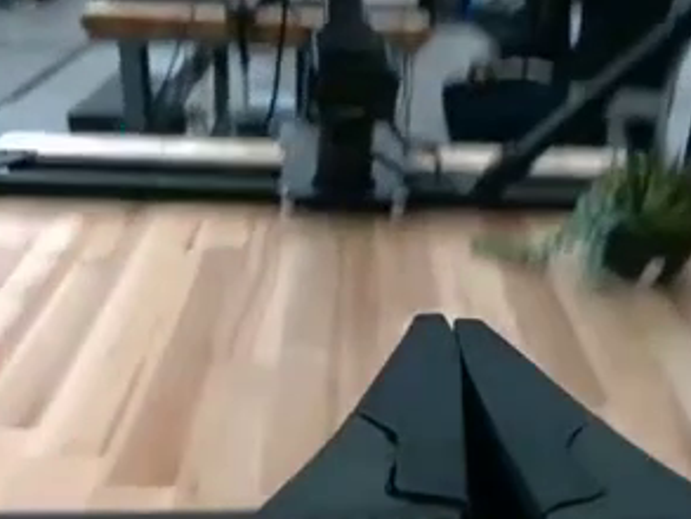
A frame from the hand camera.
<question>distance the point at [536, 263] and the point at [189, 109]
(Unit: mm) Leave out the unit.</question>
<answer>1696</answer>
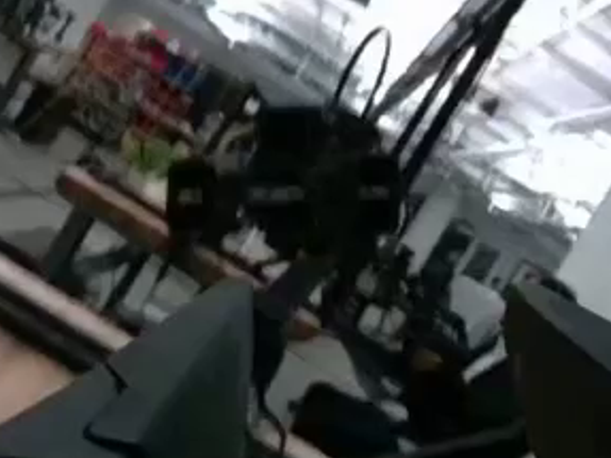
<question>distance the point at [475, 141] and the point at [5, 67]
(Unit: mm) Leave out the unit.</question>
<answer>3380</answer>
